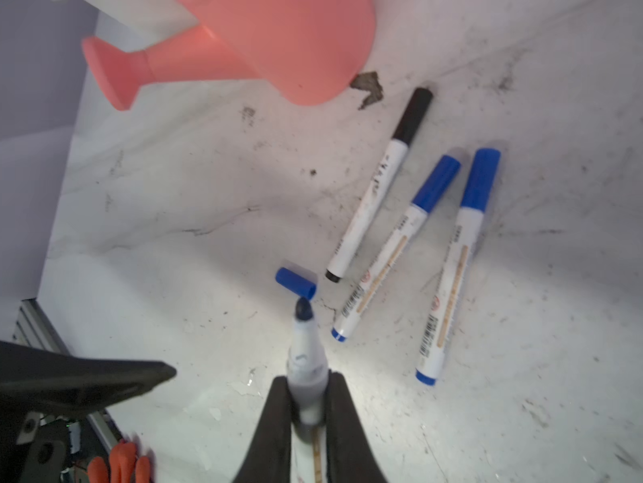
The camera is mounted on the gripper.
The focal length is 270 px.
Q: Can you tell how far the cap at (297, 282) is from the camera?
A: The depth is 0.218m.
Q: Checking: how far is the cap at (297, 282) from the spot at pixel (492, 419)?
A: Close to 0.146m.
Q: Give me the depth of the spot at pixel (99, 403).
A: 0.132m.
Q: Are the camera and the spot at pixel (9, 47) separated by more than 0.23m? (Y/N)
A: Y
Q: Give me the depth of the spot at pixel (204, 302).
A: Roughly 0.279m from the viewpoint.
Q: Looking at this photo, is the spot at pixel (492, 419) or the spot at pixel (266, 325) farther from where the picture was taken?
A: The spot at pixel (266, 325), it's more distant.
